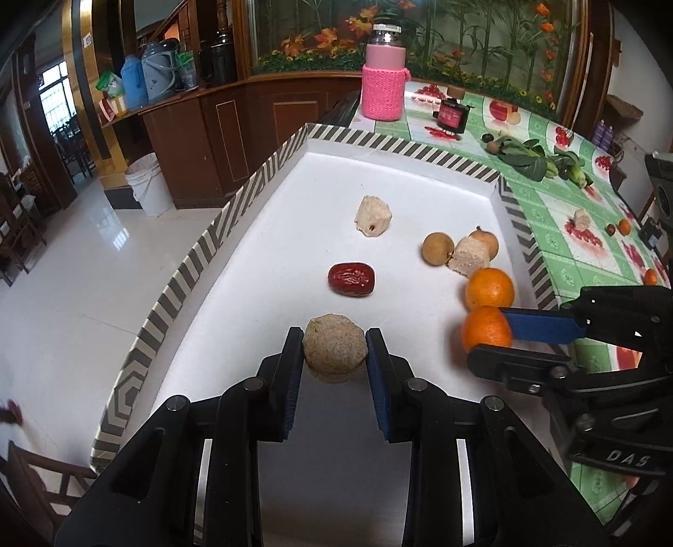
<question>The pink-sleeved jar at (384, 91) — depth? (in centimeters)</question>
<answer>35.4 cm.</answer>
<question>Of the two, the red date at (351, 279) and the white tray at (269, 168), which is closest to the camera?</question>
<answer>The red date.</answer>
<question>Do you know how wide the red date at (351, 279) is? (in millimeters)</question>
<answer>28 mm.</answer>
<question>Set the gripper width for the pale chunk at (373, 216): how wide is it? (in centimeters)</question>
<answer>2.6 cm.</answer>
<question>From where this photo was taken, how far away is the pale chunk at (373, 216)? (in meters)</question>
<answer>0.181 m.</answer>
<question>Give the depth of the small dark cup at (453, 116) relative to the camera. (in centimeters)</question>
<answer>37.2 cm.</answer>
